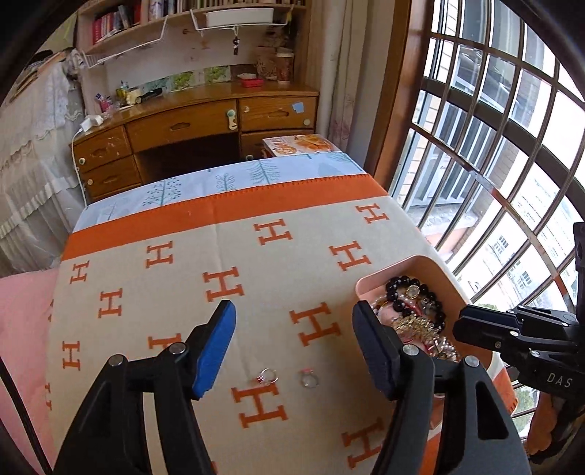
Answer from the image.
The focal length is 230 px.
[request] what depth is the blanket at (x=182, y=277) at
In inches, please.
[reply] It's roughly 10.7 in from the lens.
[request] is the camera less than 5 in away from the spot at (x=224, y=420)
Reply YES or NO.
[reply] NO.
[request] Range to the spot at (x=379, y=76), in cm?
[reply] About 60.8 cm.
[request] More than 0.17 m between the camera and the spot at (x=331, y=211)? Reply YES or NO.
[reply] YES.
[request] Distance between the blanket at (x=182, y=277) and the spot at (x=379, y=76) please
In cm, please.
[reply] 89.5 cm or so.
